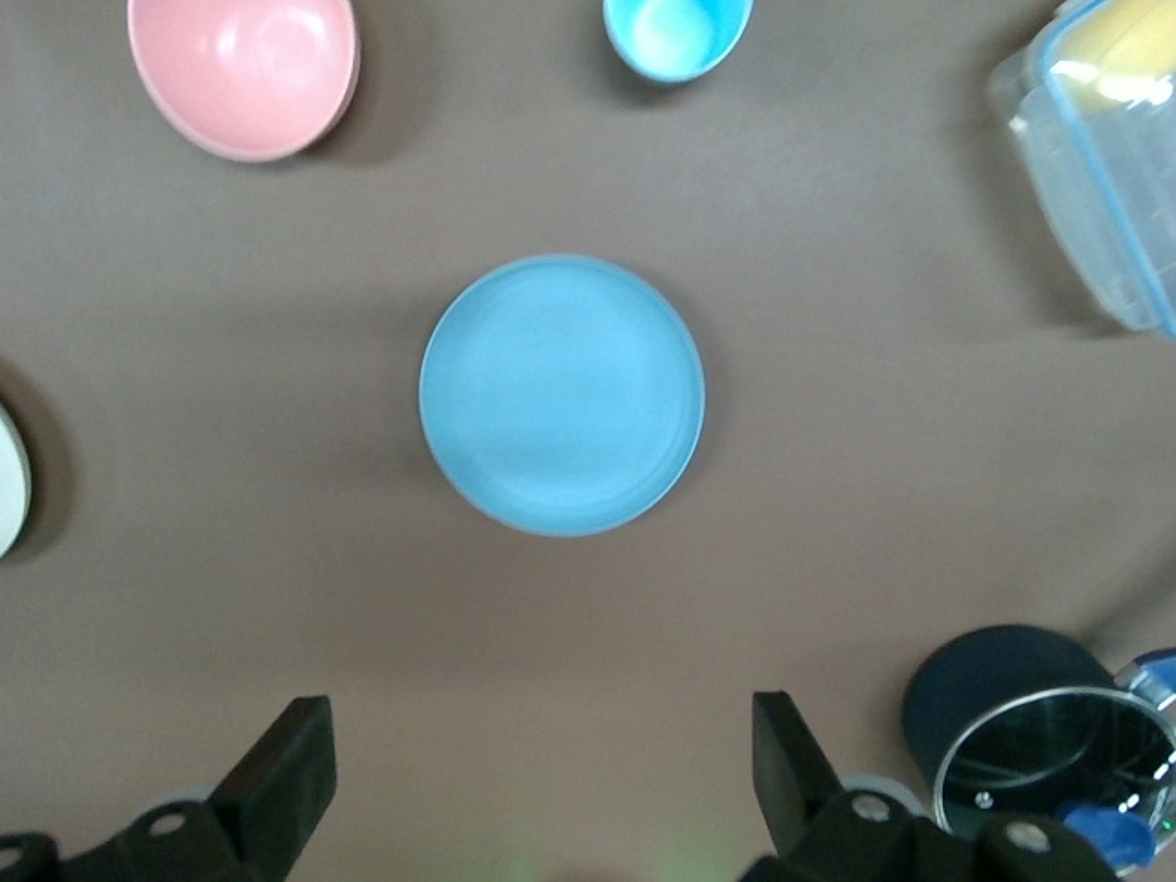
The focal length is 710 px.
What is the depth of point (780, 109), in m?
0.453
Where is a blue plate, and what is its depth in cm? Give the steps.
Position in the image: (565, 394)
Edges: (462, 294), (662, 495)
Span in pixels = sqrt((662 - 462)**2 + (495 - 294)**2) = 284 px
True span ~ 20.0 cm
Depth = focal length * true span / span in pixels = 710 * 20.0 / 284 = 50.0 cm
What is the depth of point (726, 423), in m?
0.517
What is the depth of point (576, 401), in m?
0.517
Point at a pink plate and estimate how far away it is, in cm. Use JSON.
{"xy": [250, 78], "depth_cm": 45.6}
